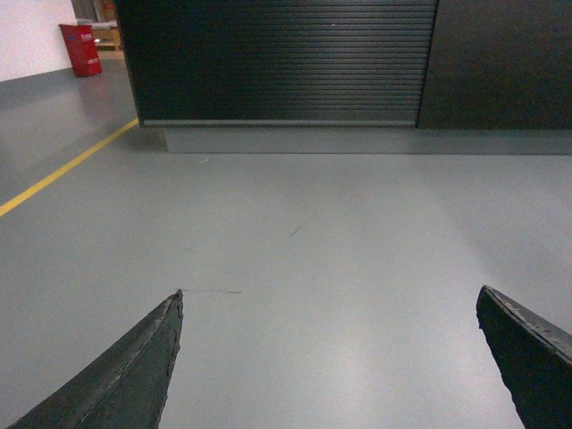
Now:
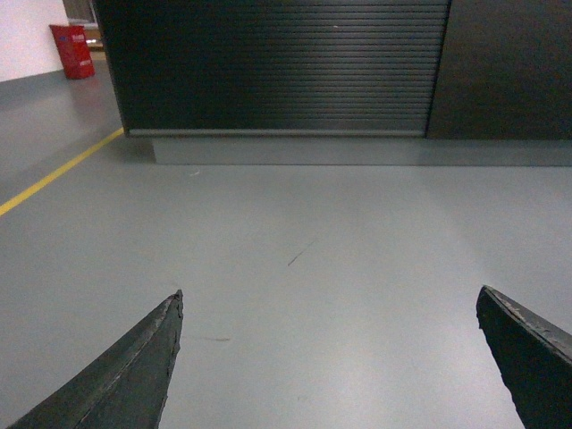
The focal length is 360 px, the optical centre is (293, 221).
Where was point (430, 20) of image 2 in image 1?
[419, 18]
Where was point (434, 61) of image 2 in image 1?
[424, 56]
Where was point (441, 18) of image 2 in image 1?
[430, 17]
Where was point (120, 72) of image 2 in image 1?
[134, 67]
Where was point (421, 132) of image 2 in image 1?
[413, 122]
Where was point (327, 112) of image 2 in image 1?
[325, 103]
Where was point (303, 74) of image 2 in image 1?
[303, 69]
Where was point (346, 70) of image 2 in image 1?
[342, 64]
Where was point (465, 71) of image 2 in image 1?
[452, 66]
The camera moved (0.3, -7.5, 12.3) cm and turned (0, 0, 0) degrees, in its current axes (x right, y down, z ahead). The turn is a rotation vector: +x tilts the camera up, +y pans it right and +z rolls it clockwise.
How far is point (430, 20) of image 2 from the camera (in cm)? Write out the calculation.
In image 1: (419, 18)
Lens distortion: small
Corrected for the turn = (419, 18) rotated by (0, 0, 0) degrees = (419, 18)
Disparity in x = 419 − 430 = -11 px
Pixels from centre = 419 − 293 = 126 px
Depth = (focal length × move right − pixels from centre × move ahead) ÷ disparity = (360 × 0.3 − 126 × 12.3) ÷ (-11) = (108 − 1549.8) ÷ (-11) = -1441.8 ÷ (-11) = 131.1 cm
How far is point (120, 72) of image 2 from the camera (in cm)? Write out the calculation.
In image 1: (134, 67)
Lens distortion: small
Corrected for the turn = (134, 67) rotated by (0, 0, 0) degrees = (134, 67)
Disparity in x = 134 − 120 = 14 px
Pixels from centre = 134 − 293 = -159 px
Depth = (focal length × move right − pixels from centre × move ahead) ÷ disparity = (360 × 0.3 − (-159) × 12.3) ÷ 14 = (108 − (-1955.7)) ÷ 14 = 2063.7 ÷ 14 = 147.4 cm
